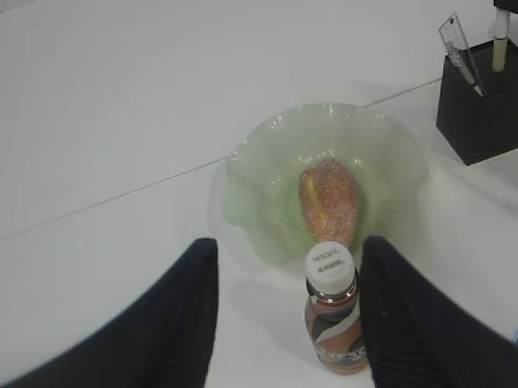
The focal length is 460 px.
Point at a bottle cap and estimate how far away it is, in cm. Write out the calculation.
Position in the image: (329, 262)
Endpoints: (330, 242), (330, 295)
Apparent size = 295 - 242 = 53 px
Actual size ≈ 3.4 cm
Distance from the camera = focal length × actual size / apparent size = 460 × 3.4 / 53 = 29.5 cm
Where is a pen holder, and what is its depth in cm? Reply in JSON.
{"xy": [487, 126], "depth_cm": 48.1}
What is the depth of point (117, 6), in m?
0.90
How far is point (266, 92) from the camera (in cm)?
66.9
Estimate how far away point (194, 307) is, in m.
0.09
